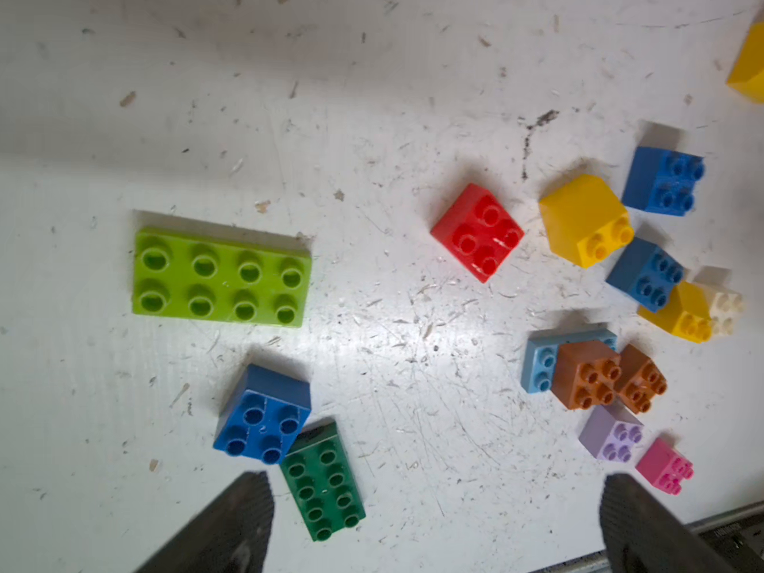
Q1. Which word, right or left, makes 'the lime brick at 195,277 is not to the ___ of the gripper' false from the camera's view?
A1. Left

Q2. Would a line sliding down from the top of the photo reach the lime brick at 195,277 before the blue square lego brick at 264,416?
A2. Yes

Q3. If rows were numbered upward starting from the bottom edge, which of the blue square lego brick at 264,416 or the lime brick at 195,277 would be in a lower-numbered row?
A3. The blue square lego brick

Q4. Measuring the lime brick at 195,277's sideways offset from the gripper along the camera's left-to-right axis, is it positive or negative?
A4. Negative

